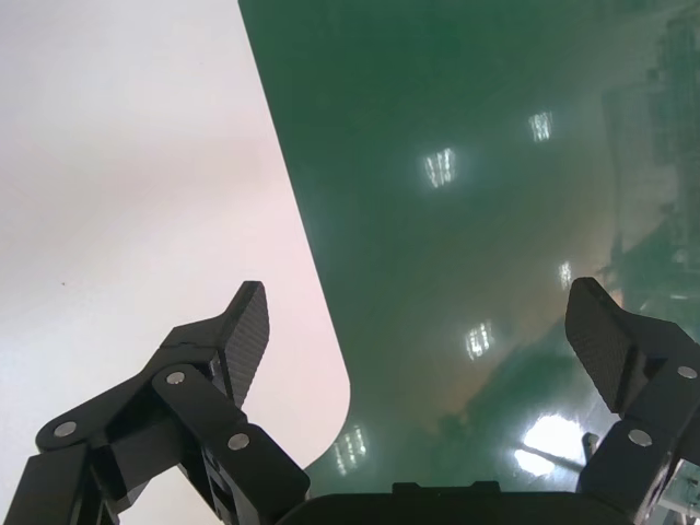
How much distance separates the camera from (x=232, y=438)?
8.5 cm

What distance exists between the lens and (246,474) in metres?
0.077

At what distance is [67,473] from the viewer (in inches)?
3.21

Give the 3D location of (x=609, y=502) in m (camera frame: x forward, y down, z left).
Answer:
(0.066, 0.035, -0.038)

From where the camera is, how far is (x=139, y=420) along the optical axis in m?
0.100

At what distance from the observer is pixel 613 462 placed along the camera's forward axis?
0.071m

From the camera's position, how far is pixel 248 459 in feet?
0.262

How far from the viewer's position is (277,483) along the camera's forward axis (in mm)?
75

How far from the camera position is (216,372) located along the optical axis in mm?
113

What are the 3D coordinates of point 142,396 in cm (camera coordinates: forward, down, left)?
(10.2, 2.8, 4.3)

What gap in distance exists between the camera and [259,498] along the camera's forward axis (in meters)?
0.073

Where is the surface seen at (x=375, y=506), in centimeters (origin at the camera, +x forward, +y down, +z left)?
(7.0, 3.6, -0.4)
